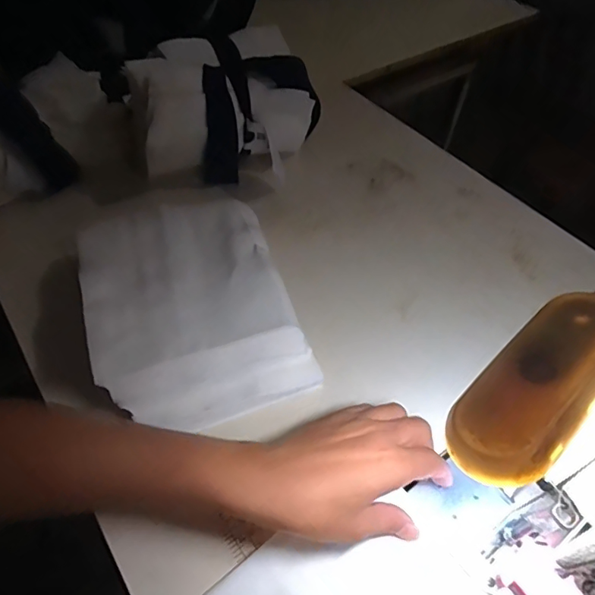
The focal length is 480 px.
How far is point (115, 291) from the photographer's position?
396 mm

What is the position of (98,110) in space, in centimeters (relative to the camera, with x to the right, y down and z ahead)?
(-22.2, -20.8, 53.8)

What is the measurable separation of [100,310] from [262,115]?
0.936ft

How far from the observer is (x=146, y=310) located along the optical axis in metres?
0.384

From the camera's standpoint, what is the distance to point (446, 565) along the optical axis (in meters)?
0.323

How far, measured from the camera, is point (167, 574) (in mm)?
306

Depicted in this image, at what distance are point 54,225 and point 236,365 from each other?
29.0cm

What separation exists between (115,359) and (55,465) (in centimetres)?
8.4

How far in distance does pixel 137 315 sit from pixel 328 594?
0.786 ft

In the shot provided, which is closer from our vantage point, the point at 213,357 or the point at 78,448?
the point at 78,448

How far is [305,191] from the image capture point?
1.858 ft

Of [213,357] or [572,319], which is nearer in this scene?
[572,319]

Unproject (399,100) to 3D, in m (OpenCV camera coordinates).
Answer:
(0.196, -0.379, 0.929)

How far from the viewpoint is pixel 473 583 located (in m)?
0.318

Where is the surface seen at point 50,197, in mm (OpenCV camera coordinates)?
(-272, -110, 531)

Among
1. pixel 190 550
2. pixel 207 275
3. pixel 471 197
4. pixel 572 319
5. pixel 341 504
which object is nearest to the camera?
pixel 572 319

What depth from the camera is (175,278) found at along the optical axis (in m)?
0.405

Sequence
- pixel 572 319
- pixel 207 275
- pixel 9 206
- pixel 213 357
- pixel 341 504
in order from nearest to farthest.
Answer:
pixel 572 319 → pixel 341 504 → pixel 213 357 → pixel 207 275 → pixel 9 206

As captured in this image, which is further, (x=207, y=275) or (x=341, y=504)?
(x=207, y=275)

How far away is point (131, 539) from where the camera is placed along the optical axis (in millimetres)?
312

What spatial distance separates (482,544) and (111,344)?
0.301m

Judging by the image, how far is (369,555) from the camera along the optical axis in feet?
1.065

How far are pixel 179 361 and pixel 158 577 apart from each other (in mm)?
138
